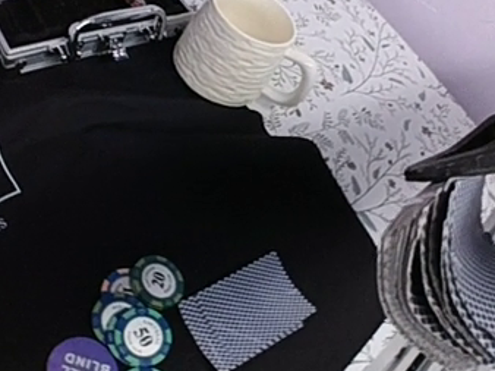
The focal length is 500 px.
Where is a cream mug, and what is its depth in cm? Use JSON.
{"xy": [235, 43], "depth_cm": 42.2}
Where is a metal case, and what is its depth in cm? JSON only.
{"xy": [104, 31], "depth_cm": 40.9}
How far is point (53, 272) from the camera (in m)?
0.310
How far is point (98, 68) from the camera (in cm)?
42.1
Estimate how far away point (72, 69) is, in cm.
40.5
